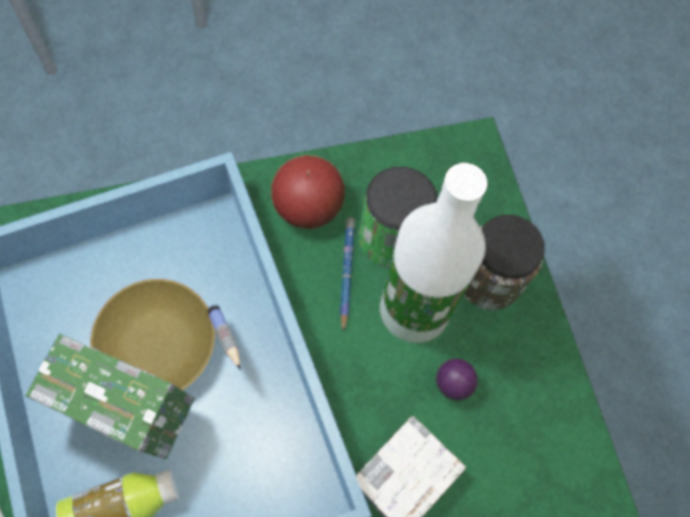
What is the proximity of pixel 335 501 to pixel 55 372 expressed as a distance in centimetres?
30.0

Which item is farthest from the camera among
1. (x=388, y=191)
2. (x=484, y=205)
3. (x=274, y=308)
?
(x=484, y=205)

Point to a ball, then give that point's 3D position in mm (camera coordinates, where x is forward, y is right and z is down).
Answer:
[457, 380], at (788, 112, 121)

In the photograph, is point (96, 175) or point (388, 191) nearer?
point (388, 191)

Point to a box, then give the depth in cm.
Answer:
(111,397), 68.6 cm

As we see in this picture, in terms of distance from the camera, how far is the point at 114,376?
69.2cm

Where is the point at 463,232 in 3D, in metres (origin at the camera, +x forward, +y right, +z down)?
(0.634, 0.096, -0.021)

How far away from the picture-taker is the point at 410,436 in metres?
0.778

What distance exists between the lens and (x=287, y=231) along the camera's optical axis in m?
0.886

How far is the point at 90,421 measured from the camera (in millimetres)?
680

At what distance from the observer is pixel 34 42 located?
1.674m

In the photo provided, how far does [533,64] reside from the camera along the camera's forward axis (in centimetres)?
186.0

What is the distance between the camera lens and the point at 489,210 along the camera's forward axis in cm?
90.8

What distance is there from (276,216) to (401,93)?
1.005 m

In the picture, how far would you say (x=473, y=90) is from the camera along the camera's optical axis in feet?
5.987

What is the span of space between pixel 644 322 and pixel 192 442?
113.7cm

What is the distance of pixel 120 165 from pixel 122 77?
0.792ft

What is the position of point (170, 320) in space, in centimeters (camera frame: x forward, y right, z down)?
(83.2, -19.0, 6.8)

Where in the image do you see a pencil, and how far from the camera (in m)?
(348, 271), 0.861 m

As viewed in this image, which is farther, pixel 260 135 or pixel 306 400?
pixel 260 135
